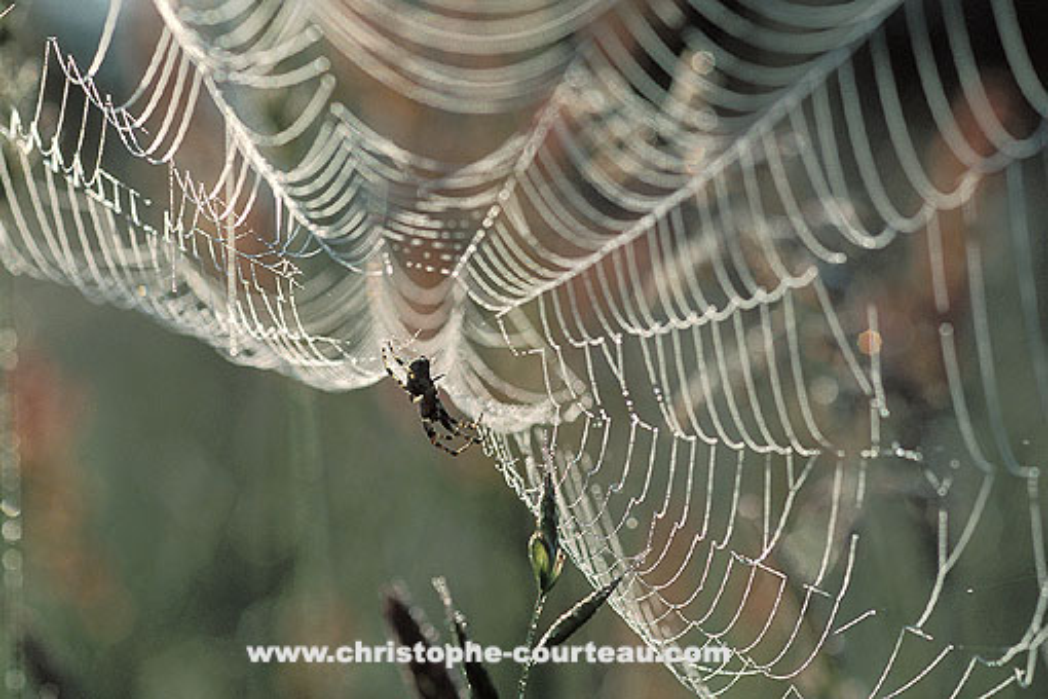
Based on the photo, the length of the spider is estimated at 0.8 inches.
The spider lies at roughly 11.4 inches from the camera.
